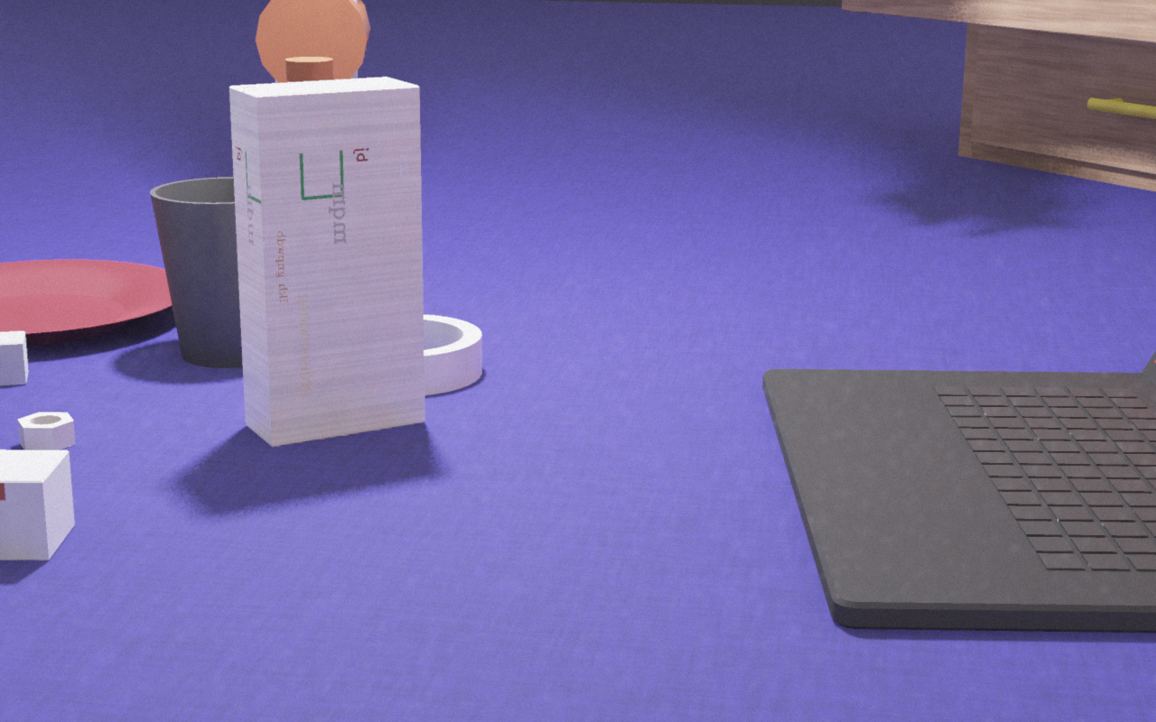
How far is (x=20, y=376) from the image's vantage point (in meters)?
1.015

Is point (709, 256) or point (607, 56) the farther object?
point (607, 56)

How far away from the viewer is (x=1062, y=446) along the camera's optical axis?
0.886 meters

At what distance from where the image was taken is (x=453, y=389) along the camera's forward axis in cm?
101.5

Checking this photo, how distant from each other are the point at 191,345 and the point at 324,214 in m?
0.203

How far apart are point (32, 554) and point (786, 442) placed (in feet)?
1.228

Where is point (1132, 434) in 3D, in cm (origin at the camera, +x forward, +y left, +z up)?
(90.6, -29.0, -3.8)

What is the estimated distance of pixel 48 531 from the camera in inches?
30.05

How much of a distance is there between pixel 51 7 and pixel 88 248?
2331 mm

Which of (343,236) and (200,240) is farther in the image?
(200,240)

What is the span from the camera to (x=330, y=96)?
0.881 metres

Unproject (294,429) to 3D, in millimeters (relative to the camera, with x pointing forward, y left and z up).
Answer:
(917, 150, -36)

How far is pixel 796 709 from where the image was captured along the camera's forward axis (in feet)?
2.090

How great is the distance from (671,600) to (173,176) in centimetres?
108.2

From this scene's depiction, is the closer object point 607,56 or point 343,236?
point 343,236

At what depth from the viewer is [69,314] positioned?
3.803 feet

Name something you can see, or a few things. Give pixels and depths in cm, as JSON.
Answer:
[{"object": "box", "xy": [329, 256], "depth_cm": 90.3}]

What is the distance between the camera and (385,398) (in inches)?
36.99
